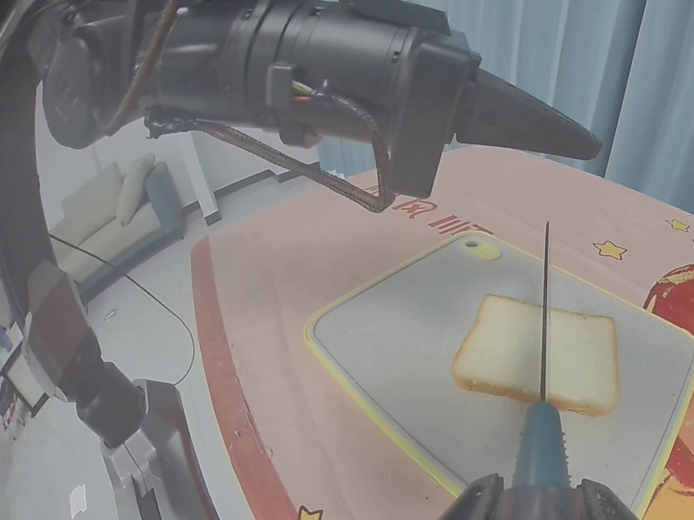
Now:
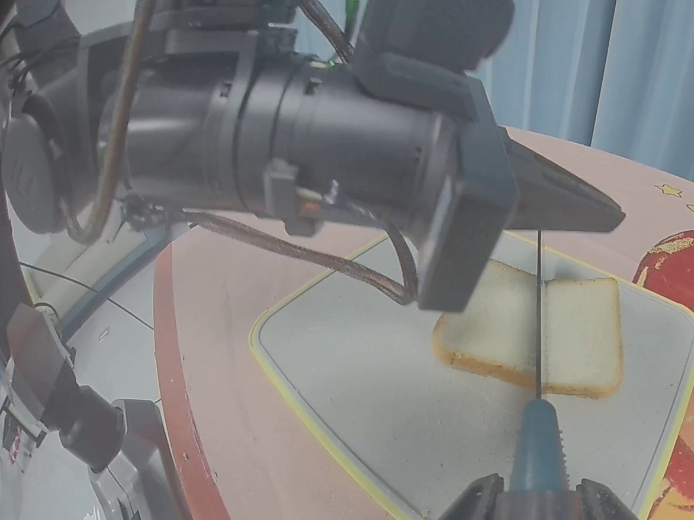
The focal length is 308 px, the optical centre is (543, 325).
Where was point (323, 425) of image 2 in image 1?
[380, 412]
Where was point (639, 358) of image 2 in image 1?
[647, 372]
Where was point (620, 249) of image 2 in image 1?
[632, 277]
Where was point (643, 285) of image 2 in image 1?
[651, 310]
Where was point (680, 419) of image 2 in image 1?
[679, 424]
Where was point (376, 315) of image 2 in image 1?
[425, 321]
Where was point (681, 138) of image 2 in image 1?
[691, 172]
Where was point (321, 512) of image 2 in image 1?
[378, 484]
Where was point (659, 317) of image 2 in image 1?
[665, 339]
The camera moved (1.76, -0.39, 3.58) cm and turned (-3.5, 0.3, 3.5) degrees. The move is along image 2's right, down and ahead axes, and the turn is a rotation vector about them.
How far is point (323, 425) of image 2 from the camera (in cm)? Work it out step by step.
Match in image 1: (380, 412)
Lens distortion: too large to triangulate
Estimated depth ~ 13.0 cm
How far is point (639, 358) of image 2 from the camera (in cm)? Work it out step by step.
Match in image 1: (647, 372)
Lens distortion: small
Corrected for the turn = (647, 372) rotated by (3.5, -0.3, -3.5) degrees = (647, 347)
Parallax in y = 347 - 358 = -11 px
Pixels from centre = 347 - 325 = 22 px
Depth = (focal length * move down - pixels from centre * move ahead) / parallax = (308 * (-0.39) - 22 * 3.58) / (-11) = (-120.12 - 78.76) / (-11) = -198.88 / (-11) = 18.1 cm
